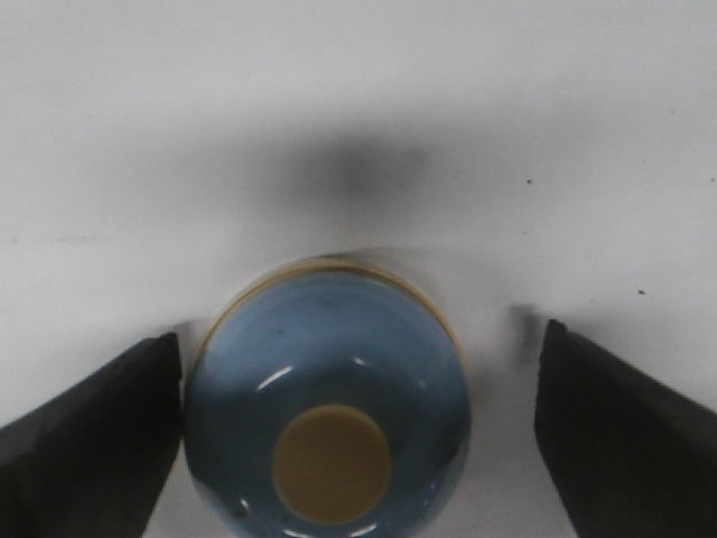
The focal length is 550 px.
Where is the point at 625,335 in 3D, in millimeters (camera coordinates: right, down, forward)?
(67, 23, 140)

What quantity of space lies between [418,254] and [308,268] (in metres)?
0.028

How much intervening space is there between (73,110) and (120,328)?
0.173 feet

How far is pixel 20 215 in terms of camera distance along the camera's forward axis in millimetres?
130

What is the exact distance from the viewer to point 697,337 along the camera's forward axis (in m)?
0.141

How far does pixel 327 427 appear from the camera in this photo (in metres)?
0.093

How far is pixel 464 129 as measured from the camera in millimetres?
137

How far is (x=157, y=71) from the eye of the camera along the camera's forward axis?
13.2 centimetres

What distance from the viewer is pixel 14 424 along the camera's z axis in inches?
2.88

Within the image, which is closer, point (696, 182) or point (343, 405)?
point (343, 405)

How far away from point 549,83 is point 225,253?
0.298 feet

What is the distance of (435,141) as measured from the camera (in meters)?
0.137

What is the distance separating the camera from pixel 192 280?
0.435 feet

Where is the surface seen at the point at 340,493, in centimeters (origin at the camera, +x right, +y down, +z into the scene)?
(-0.3, 4.2, 9.3)

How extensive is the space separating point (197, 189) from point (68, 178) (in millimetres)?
30

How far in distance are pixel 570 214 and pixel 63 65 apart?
128 mm

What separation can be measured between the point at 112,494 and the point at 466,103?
0.363 feet

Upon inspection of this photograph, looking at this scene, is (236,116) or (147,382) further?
(236,116)

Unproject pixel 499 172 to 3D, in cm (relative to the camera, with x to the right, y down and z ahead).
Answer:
(3.5, -1.8, 13.8)

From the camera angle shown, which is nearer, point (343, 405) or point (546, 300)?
point (343, 405)

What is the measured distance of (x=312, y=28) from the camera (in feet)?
0.441
